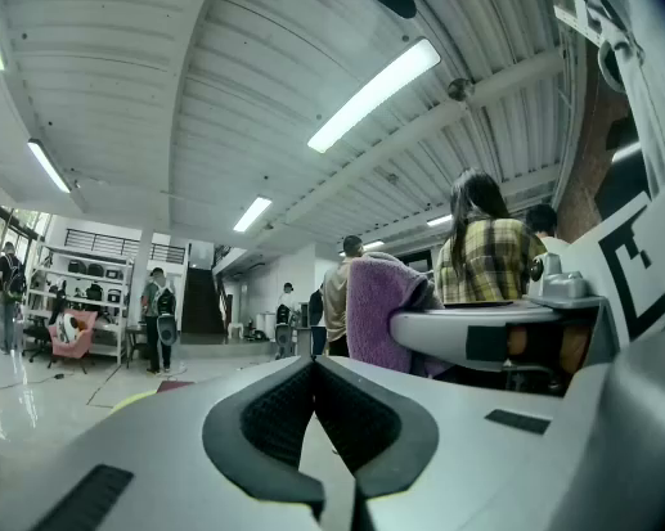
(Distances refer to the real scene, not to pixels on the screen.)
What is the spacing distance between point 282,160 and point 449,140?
7.554 feet

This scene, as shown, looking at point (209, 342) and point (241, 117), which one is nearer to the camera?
point (241, 117)

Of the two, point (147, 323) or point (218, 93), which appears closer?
point (218, 93)

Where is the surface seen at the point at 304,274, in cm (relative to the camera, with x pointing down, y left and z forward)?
(24.8, 77.0, 524.3)

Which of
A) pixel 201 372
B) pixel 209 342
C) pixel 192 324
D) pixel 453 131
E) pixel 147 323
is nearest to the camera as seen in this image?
pixel 453 131

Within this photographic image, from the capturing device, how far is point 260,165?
98.06 inches

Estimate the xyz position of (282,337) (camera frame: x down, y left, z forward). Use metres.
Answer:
(1.790, 1.213, 4.514)

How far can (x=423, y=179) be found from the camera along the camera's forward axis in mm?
2999

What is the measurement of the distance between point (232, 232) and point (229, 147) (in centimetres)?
283.8

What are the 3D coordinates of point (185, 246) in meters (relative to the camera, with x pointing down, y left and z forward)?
(-0.549, 4.235, 4.696)

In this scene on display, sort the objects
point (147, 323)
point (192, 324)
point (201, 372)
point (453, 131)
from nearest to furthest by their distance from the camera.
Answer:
point (453, 131)
point (147, 323)
point (201, 372)
point (192, 324)

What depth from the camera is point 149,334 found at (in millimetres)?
2325

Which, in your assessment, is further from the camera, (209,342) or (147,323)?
(209,342)

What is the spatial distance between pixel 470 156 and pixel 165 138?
409.4 centimetres

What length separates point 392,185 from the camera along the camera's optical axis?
125.34 inches

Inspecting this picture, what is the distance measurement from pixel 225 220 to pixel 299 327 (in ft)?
10.71

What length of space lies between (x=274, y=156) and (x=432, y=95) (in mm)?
2068

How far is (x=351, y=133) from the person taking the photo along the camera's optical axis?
2.09m

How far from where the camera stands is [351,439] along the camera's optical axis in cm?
7.5

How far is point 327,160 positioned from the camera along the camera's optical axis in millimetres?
2547

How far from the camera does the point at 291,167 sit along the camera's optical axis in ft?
8.63

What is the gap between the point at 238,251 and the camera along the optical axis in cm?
520.9

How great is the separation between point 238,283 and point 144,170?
4429mm
